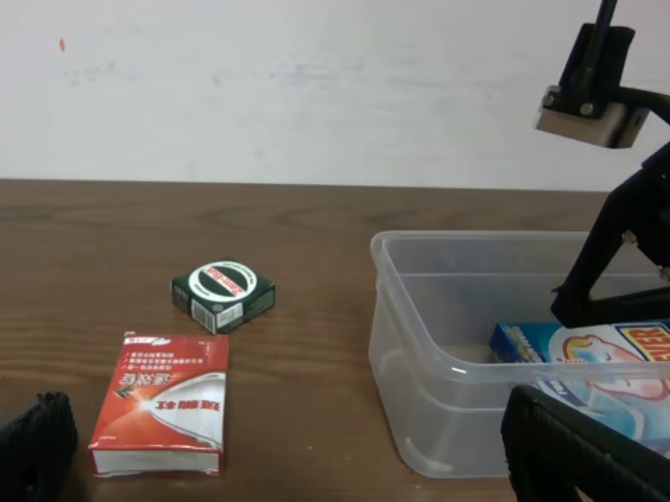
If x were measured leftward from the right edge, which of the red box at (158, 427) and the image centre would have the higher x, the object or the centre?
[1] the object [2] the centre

[1] the object

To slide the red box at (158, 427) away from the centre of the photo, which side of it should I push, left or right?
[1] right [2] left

[1] right

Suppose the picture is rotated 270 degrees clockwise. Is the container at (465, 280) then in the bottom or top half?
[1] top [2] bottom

[1] top

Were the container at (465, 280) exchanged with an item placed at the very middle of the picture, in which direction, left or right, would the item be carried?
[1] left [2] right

[2] right

